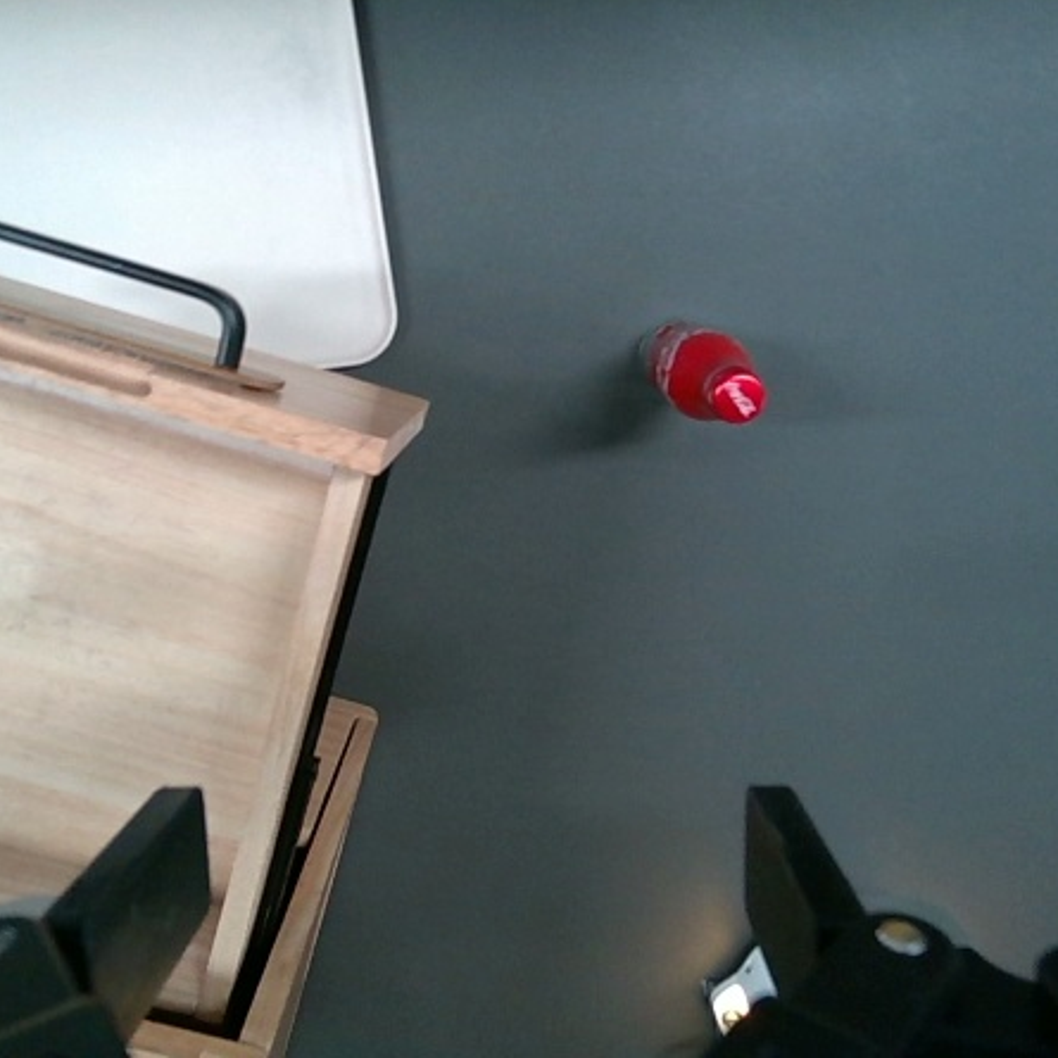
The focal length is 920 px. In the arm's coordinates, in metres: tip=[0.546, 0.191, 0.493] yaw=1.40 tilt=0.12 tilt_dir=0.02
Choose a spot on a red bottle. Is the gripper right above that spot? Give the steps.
Red bottle: at (700, 367)
Going straight down, the gripper lands at: (497, 392)
Gap right in the image ≈ 0.112 m
Gap up in the image ≈ 0.032 m
Image right, in the arm's axes = (cos(yaw), sin(yaw)) = (cos(1.40), sin(1.40)) = (0.170, 0.985)
Image up, in the arm's axes = (-sin(yaw), cos(yaw)) = (-0.985, 0.170)
Move = gap right × image right + gap up × image up = 0.112 × (0.170, 0.985) + 0.032 × (-0.985, 0.170) = (-0.012, 0.116) m
Target = tip + move = (0.546, 0.191) + (-0.012, 0.116) = (0.534, 0.307) m
Distance to move = √((-0.012)² + 0.116²) = 0.117 m
Lined up (within 0.02 m)? 0.117 ≥ 0.02, so no
